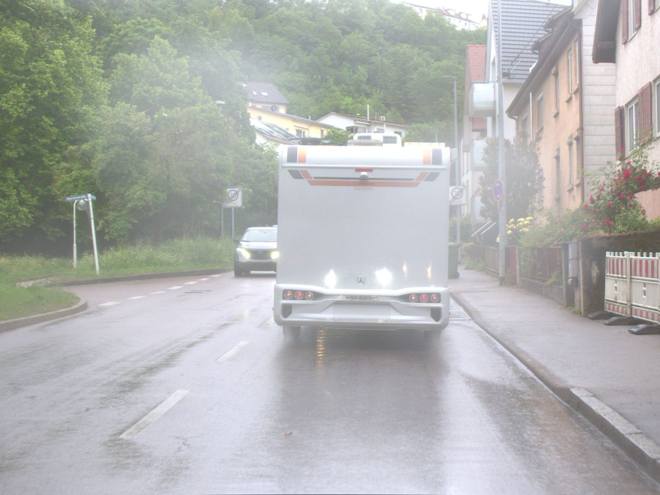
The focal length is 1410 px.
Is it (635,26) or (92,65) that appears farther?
(92,65)

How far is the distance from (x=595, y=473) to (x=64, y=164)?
53.0m

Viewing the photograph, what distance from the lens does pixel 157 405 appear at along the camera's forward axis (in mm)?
12138

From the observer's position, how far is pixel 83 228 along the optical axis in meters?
68.8

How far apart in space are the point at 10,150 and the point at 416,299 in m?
48.0

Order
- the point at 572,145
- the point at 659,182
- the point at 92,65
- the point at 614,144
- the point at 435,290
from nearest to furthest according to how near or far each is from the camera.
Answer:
the point at 435,290 < the point at 659,182 < the point at 614,144 < the point at 572,145 < the point at 92,65

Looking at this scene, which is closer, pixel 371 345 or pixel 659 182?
pixel 371 345

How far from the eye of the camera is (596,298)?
78.7ft

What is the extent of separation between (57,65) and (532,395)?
48894 mm

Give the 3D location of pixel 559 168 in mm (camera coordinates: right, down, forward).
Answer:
(7948, -2708, 48990)

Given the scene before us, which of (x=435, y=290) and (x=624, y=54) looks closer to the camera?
(x=435, y=290)

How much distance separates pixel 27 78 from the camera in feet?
195

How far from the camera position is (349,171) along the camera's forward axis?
17583 millimetres

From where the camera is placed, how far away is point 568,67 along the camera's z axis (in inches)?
1816

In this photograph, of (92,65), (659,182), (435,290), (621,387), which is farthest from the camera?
(92,65)

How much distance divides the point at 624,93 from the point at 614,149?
161 cm

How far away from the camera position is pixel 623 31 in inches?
1379

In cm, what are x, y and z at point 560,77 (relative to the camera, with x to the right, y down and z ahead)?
(796, -583, 4887)

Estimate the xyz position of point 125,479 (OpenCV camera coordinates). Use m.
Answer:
(-1.23, 1.39, 8.53)

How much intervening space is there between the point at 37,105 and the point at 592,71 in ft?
94.2

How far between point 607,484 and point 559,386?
527cm

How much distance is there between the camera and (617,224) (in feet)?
87.8

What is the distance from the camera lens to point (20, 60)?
60.6 meters
